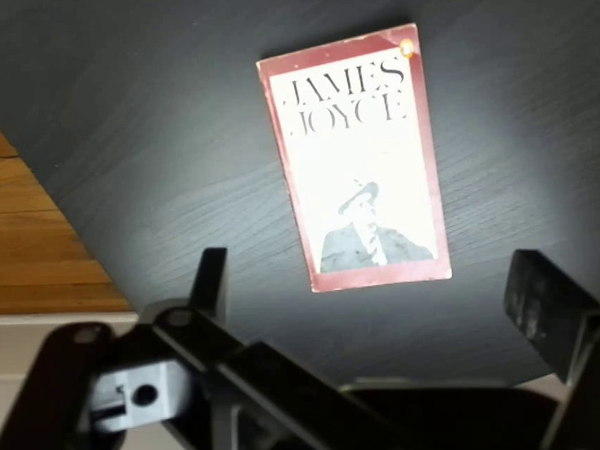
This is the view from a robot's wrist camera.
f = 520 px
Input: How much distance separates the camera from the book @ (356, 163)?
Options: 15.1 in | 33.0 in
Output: 15.1 in
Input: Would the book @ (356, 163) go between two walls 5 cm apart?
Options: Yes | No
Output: No
